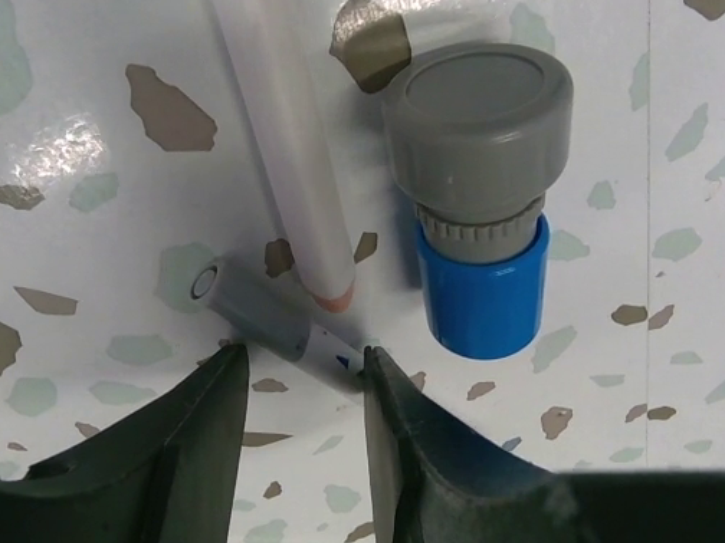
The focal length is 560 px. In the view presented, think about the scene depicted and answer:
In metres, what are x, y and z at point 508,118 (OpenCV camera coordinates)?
(0.023, -0.025, 0.091)

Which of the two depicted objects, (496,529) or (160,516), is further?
(160,516)

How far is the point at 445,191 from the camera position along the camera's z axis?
0.10 m

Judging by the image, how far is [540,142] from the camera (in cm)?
9.3

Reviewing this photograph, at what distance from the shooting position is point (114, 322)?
133mm

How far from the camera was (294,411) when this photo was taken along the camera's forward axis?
0.17 m

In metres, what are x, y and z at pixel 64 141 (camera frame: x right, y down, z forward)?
(-0.057, -0.025, 0.104)

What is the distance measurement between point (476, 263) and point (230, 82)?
0.06 metres

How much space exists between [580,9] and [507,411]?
13.1 centimetres

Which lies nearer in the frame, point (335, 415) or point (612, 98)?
point (612, 98)

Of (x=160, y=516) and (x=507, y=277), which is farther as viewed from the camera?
(x=507, y=277)

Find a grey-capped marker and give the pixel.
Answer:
[256, 316]

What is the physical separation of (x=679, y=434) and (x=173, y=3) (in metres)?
0.24

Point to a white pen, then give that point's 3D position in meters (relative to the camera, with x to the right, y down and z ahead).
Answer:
(263, 98), at (-0.019, -0.033, 0.106)

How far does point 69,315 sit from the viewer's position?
0.423 feet

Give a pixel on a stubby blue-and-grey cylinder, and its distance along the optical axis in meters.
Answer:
(481, 206), 0.099 meters

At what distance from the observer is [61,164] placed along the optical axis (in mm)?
106

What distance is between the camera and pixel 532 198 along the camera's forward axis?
10.1 centimetres

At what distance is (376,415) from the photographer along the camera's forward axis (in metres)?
0.11

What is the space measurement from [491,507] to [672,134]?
12.4 cm
